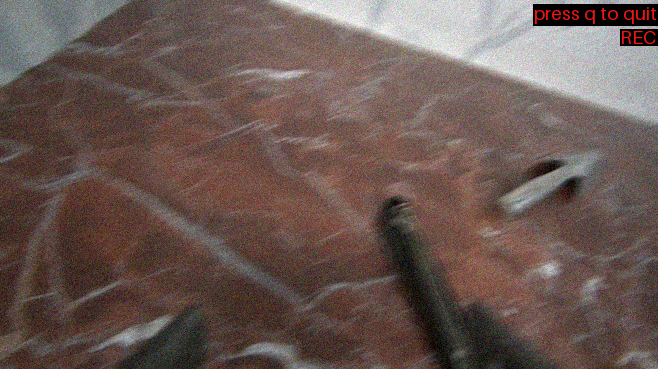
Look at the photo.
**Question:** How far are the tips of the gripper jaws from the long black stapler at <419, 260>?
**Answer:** About 13.2cm straight-line.

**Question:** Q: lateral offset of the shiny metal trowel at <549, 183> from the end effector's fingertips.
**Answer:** It's 24.9cm to the right.

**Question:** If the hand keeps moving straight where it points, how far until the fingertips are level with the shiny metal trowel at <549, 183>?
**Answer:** 19.8cm.

